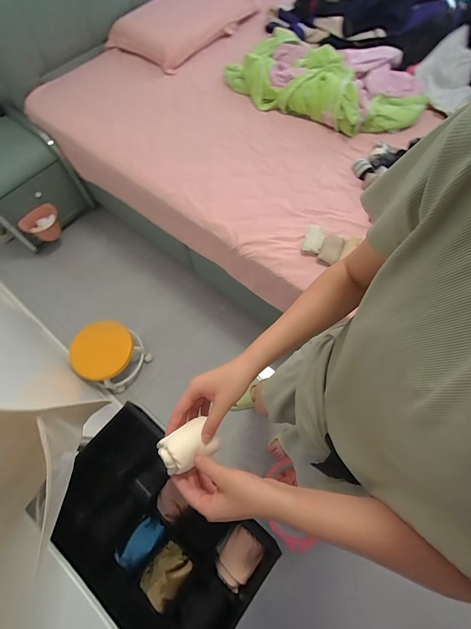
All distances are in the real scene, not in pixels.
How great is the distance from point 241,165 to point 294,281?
541 mm

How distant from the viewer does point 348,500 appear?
33.0 centimetres

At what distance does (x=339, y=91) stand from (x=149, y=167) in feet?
2.65

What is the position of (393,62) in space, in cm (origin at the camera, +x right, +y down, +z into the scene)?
(69.8, -111.5, 130.3)

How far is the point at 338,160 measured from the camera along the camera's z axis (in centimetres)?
115.9

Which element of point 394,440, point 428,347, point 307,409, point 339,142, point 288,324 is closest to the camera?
point 428,347

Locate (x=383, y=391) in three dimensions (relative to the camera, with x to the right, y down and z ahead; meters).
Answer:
(0.149, 0.077, 0.295)

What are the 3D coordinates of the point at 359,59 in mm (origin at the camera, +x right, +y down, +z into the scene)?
(548, -1128, 1305)

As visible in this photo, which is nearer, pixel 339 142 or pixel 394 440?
pixel 394 440

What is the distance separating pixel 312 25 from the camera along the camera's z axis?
146.7 centimetres

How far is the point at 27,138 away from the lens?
1418 mm

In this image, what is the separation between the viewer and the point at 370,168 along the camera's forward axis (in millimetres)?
1080

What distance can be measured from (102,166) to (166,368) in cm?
94.1

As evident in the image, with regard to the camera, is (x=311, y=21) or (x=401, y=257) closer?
(x=401, y=257)

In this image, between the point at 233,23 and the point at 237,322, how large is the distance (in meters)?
1.55

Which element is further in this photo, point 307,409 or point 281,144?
point 281,144

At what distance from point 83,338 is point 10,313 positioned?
0.37 metres

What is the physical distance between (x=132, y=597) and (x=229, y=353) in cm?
116.7

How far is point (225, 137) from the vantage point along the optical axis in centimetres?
129.4

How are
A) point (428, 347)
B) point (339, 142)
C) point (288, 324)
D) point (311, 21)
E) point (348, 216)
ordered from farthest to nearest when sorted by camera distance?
point (311, 21) → point (339, 142) → point (348, 216) → point (288, 324) → point (428, 347)

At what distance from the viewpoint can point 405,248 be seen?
0.25 meters

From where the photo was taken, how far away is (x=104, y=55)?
1.44 m

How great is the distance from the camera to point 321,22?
1454 millimetres
